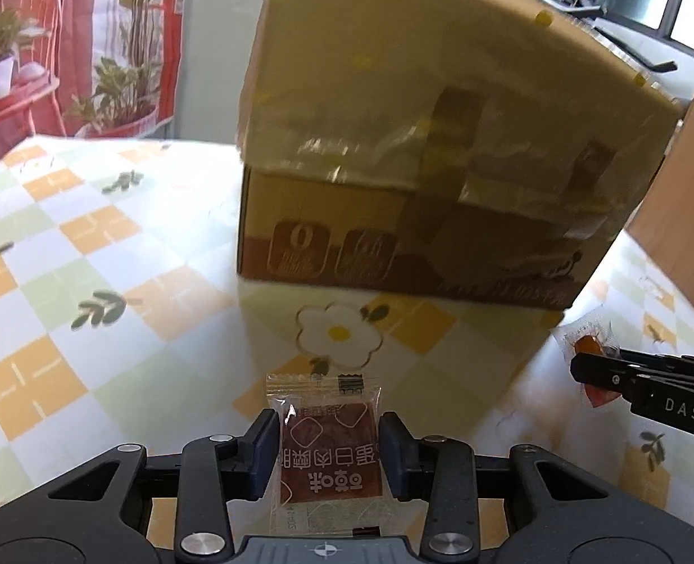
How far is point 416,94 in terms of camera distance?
0.659 ft

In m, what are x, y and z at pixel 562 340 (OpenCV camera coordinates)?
(0.180, 0.045, 0.315)

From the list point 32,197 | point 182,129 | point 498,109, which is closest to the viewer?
point 498,109

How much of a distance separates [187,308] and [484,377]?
0.645 feet

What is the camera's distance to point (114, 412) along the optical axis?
18.1 centimetres

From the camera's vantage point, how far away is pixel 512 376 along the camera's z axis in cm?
26.9

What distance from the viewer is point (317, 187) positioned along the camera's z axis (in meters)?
0.232

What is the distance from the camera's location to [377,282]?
288 millimetres

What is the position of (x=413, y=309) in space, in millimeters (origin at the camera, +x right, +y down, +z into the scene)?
(47, 19, 296)

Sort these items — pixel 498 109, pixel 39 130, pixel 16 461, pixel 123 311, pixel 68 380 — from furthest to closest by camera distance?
1. pixel 39 130
2. pixel 123 311
3. pixel 498 109
4. pixel 68 380
5. pixel 16 461

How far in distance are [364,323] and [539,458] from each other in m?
0.194

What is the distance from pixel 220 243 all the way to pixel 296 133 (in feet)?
0.418

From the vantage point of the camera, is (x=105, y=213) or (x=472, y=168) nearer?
(x=472, y=168)

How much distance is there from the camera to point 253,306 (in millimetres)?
262

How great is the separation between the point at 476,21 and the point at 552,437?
247mm

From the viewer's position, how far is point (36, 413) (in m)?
0.165

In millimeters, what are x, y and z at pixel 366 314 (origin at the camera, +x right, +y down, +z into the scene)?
(13, 22, 280)

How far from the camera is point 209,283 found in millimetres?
268

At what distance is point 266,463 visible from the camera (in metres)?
0.106

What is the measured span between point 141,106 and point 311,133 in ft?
3.773

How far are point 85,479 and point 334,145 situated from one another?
0.192m

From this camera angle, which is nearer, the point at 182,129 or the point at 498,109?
the point at 498,109

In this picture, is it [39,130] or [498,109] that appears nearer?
[498,109]
